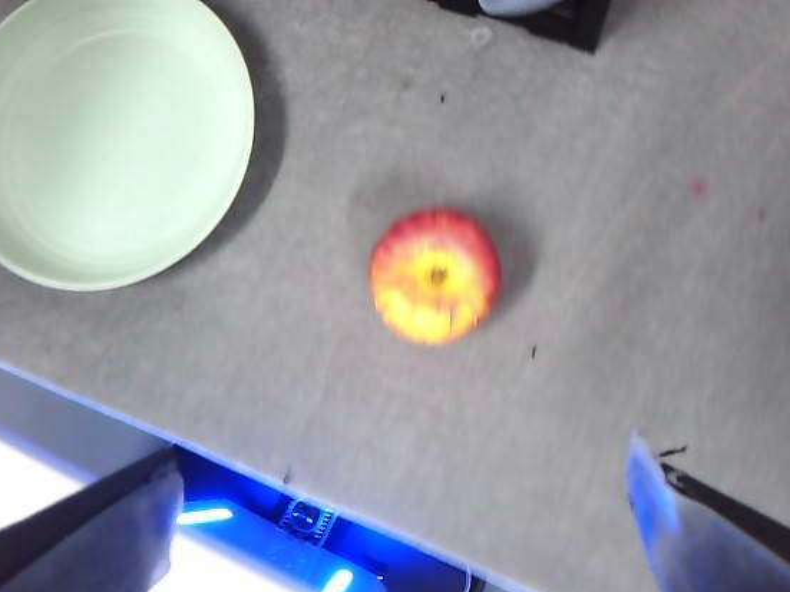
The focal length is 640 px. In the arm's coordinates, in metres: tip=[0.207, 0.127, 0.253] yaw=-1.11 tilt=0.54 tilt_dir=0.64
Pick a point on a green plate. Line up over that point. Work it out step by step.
Green plate: at (102, 122)
Going straight down, the gripper lands at: (453, 453)
Gap right in the picture ≈ -0.226 m
Gap up in the picture ≈ 0.208 m
Picture right, in the arm's axes = (cos(yaw), sin(yaw)) = (cos(-1.11), sin(-1.11)) = (0.445, -0.896)
Picture up, in the arm's axes = (-sin(yaw), cos(yaw)) = (0.896, 0.445)
Move = gap right * picture right + gap up * picture up = -0.226 * (0.445, -0.896) + 0.208 * (0.896, 0.445) = (0.086, 0.295) m
Target = tip + move = (0.207, 0.127) + (0.086, 0.295) = (0.293, 0.422) m
Length of the move = sqrt(0.086^2 + 0.295^2) = 0.307 m
Lined up before the move (within 0.02 m)? 0.307 >= 0.02, so no
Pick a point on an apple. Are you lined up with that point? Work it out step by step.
Apple: at (436, 268)
Going straight down, the gripper lands at: (453, 453)
Gap right in the picture ≈ -0.007 m
Gap up in the picture ≈ 0.093 m
Picture right, in the arm's axes = (cos(yaw), sin(yaw)) = (cos(-1.11), sin(-1.11)) = (0.445, -0.896)
Picture up, in the arm's axes = (-sin(yaw), cos(yaw)) = (0.896, 0.445)
Move = gap right * picture right + gap up * picture up = -0.007 * (0.445, -0.896) + 0.093 * (0.896, 0.445) = (0.080, 0.048) m
Target = tip + move = (0.207, 0.127) + (0.080, 0.048) = (0.287, 0.175) m
Length of the move = sqrt(0.080^2 + 0.048^2) = 0.093 m
Lined up (within 0.02 m)? 0.093 >= 0.02, so no
